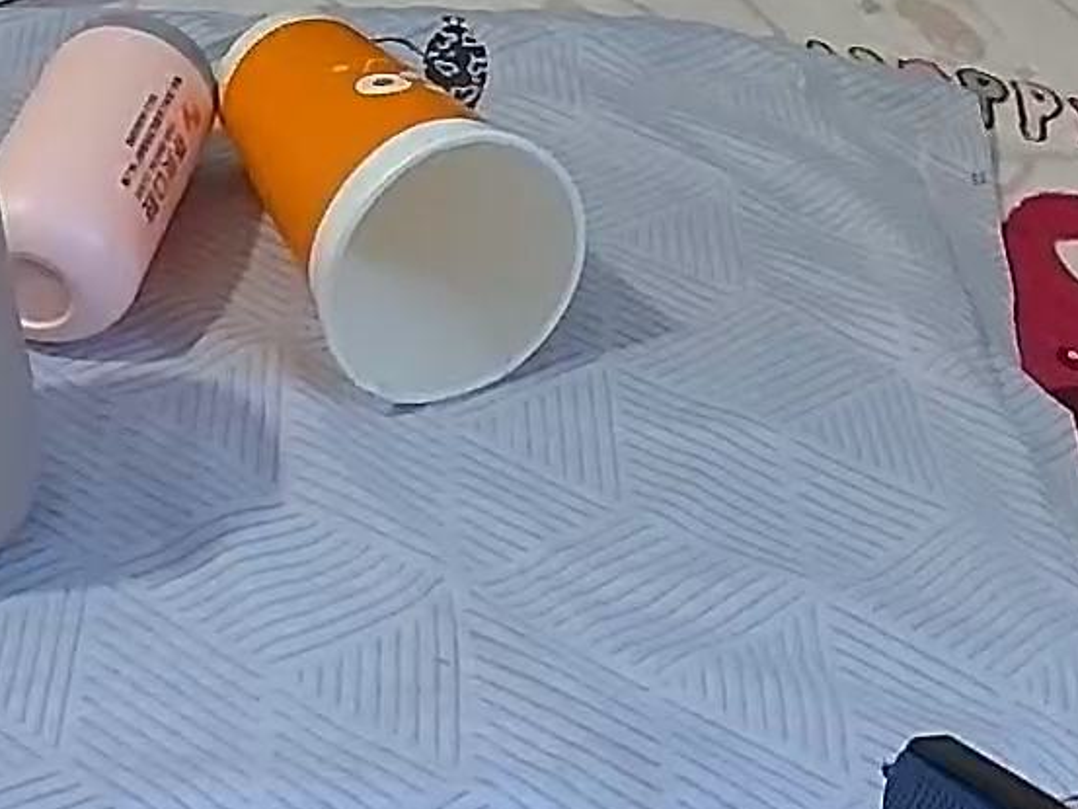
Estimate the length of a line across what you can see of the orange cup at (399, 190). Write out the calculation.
Real span ≈ 7.3 cm
Edge pixels: (288, 243), (517, 135)
Span in the image = √((517 − 288)² + (243 − 135)²) = 253 px
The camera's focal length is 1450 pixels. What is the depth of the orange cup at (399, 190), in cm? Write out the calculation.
Depth = focal length × real span ÷ span in the image = 1450 × 7.3 ÷ 253 = 41.8 cm
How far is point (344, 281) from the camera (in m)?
0.401
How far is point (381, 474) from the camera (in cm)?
41.8
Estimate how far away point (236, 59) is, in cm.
48.3
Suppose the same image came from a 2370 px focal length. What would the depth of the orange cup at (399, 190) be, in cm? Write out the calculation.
Depth = focal length × real span ÷ span in the image = 2370 × 7.3 ÷ 253 = 68.4 cm
